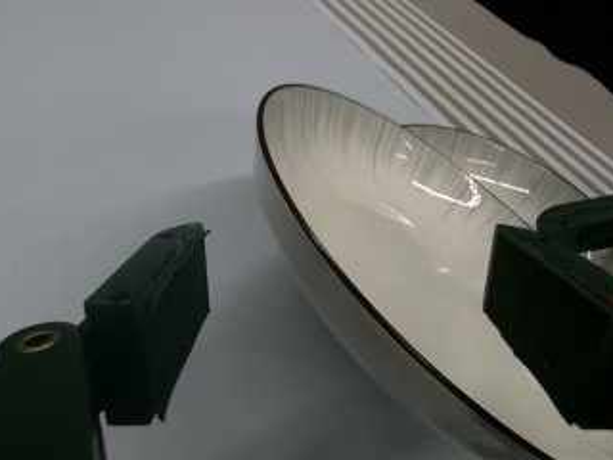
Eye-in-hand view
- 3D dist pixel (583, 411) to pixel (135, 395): 7.7 cm
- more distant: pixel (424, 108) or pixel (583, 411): pixel (424, 108)
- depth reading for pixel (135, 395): 7.0 cm
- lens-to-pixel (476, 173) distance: 26.5 cm
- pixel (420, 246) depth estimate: 22.9 cm
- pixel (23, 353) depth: 6.0 cm
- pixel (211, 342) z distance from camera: 17.7 cm
